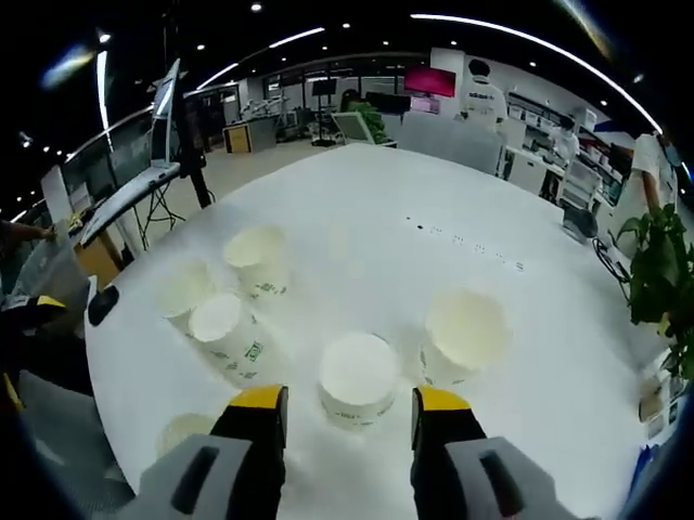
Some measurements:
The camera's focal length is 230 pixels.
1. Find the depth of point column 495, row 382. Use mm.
190 millimetres
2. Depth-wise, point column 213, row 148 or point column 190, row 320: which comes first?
point column 190, row 320
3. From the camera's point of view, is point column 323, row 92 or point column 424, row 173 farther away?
point column 323, row 92
